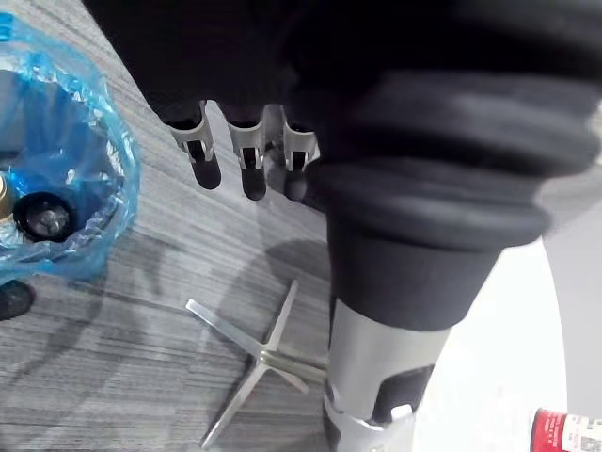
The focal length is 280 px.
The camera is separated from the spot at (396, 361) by 73 millimeters.
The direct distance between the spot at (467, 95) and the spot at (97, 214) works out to 369 millimeters.
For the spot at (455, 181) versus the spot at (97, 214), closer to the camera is the spot at (455, 181).
